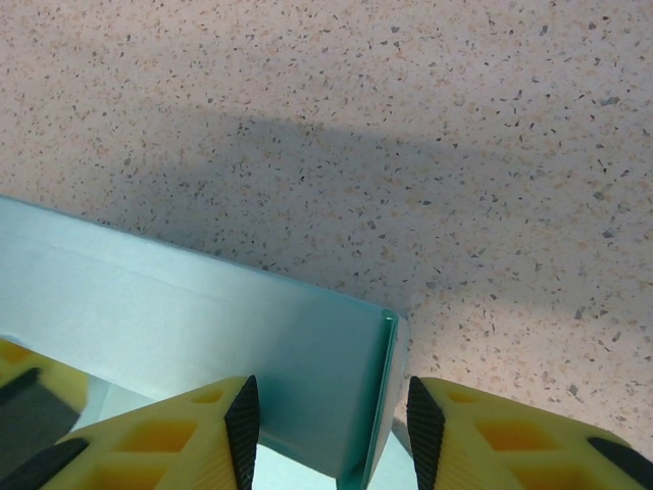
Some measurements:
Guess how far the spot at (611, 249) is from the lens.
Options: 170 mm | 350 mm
170 mm
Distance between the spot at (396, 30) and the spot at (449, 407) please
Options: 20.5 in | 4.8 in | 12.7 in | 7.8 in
7.8 in
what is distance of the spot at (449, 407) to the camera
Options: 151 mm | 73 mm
73 mm
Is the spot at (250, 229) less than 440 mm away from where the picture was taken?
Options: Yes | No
Yes
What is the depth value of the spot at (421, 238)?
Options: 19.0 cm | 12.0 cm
19.0 cm
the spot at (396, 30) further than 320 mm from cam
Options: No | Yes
No
